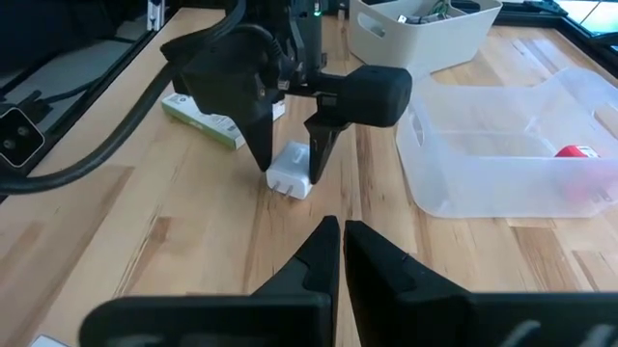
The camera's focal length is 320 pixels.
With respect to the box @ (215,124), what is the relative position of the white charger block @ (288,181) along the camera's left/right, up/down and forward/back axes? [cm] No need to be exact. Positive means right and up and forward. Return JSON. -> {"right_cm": 8, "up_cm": -6, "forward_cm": -6}
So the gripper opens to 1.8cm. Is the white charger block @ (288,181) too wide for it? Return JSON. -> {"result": true}
